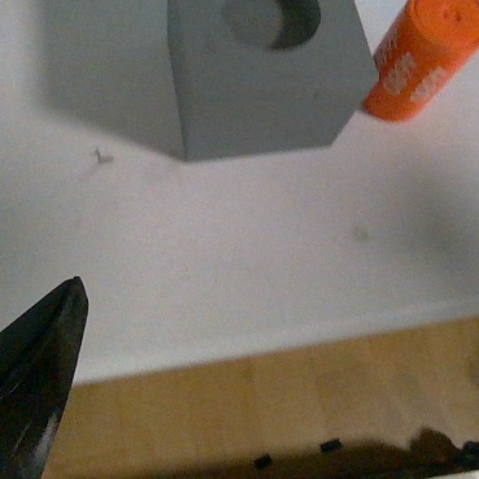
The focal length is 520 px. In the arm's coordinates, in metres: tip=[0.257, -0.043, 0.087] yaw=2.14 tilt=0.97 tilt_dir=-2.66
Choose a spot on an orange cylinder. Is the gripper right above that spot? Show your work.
Orange cylinder: pixel (442, 25)
Going straight down, the gripper lands at: (201, 366)
Gap right in the picture ≈ 0.108 m
Gap up in the picture ≈ 0.159 m
Picture right, in the arm's axes = (cos(yaw), sin(yaw)) = (cos(2.14), sin(2.14)) = (-0.539, 0.842)
Picture up, in the arm's axes = (-sin(yaw), cos(yaw)) = (-0.842, -0.539)
Move = gap right * picture right + gap up * picture up = 0.108 * (-0.539, 0.842) + 0.159 * (-0.842, -0.539) = (-0.192, 0.005) m
Target = tip + move = (0.257, -0.043) + (-0.192, 0.005) = (0.065, -0.038) m
Length of the move = sqrt((-0.192)^2 + 0.005^2) = 0.192 m
Lined up (within 0.02 m)? 0.192 >= 0.02, so no
